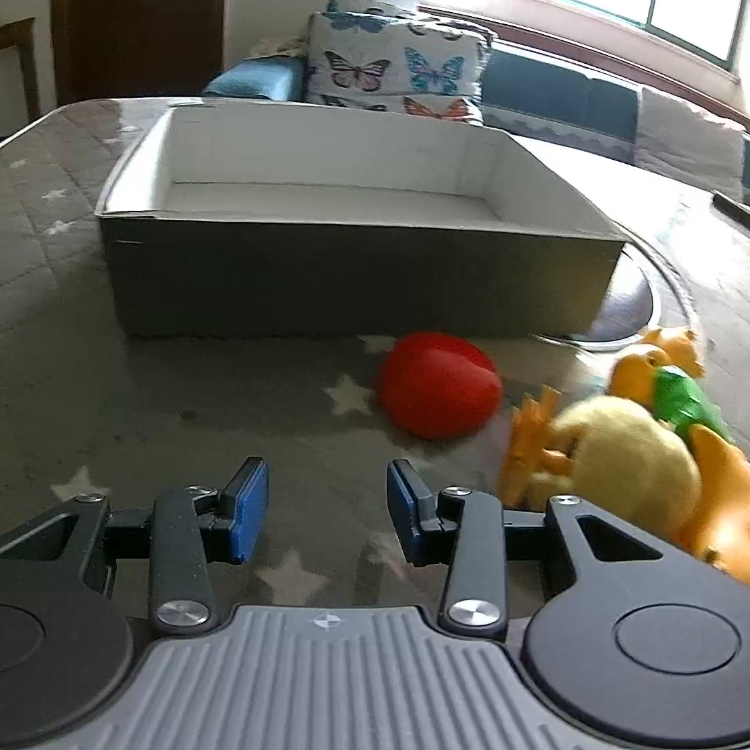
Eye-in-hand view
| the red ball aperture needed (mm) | 59 |
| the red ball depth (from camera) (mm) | 225 |
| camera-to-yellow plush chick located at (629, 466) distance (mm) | 168 |
